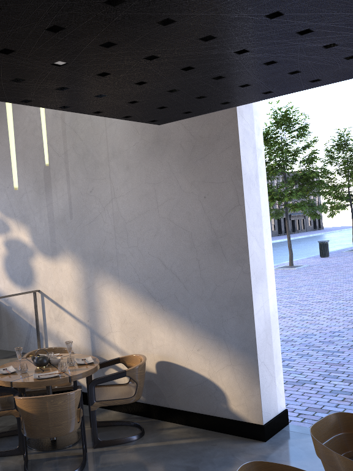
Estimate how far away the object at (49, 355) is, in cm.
594.3
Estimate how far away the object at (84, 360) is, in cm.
556.3
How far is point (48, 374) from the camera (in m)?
5.130
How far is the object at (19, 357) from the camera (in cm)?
547.4
